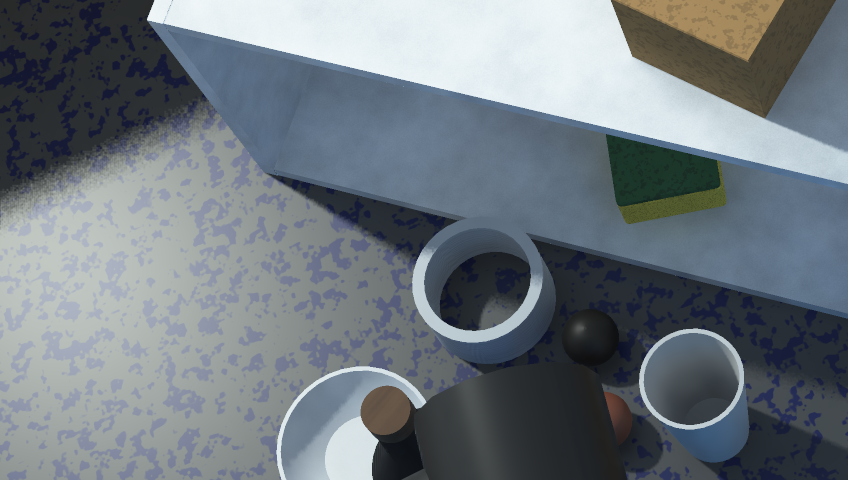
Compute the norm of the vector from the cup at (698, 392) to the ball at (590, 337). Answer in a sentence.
Between the cup at (698, 392) and the ball at (590, 337), the distance is 8 centimeters.
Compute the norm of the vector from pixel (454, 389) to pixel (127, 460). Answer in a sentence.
Between pixel (454, 389) and pixel (127, 460), the distance is 64 centimeters.
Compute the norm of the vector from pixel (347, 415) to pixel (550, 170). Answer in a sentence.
Between pixel (347, 415) and pixel (550, 170), the distance is 23 centimeters.
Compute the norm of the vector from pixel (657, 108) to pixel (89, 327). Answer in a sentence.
Between pixel (657, 108) and pixel (89, 327), the distance is 53 centimeters.
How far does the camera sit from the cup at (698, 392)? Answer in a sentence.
The camera is separated from the cup at (698, 392) by 176 centimeters.
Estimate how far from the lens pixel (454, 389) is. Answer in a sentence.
Pixel (454, 389) is at a depth of 128 centimeters.
